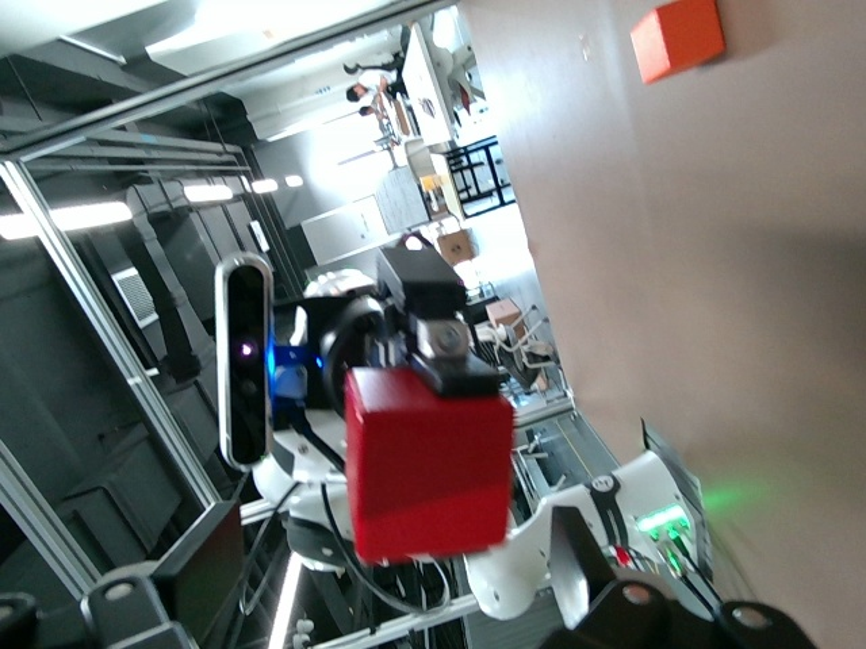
If the gripper was sweeping rightward in the camera view to line up with the orange block at pixel <678, 37> and stopped now, which describes its error, overshot or stopped short?
[A] stopped short
[B] overshot
[A] stopped short

Measuring horizontal pixel position from the image's left edge, is the orange block at pixel <678, 37> nearer to that edge than the red block at pixel <428, 459>?
[A] yes
[B] no
[B] no

Treating the picture as a map oriented with south at the top, which is further south: the red block at pixel <428, 459> or the orange block at pixel <678, 37>?
[A] the orange block
[B] the red block
[A] the orange block

When handing tools across in bottom-to-top image order, which of the orange block at pixel <678, 37> or the red block at pixel <428, 459> passes over first?
[A] the orange block
[B] the red block
[B] the red block

